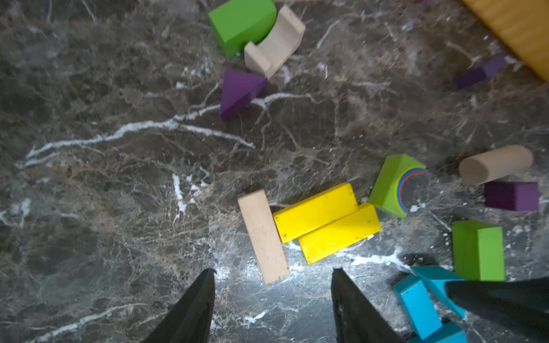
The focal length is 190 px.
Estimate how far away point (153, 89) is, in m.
0.20
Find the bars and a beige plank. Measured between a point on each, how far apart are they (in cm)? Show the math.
Bars: pixel (314, 212), depth ≈ 20.5 cm
Beige plank: pixel (263, 236), depth ≈ 20.0 cm
Offset across the image ≈ 5.9 cm
Depth offset = 20.5 - 20.0 = 0.5 cm
Straight-line distance = √(offset across the image² + depth offset²) = √(5.9² + 0.5²) = 5.9 cm
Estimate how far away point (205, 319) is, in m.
0.09
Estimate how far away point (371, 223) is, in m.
0.21
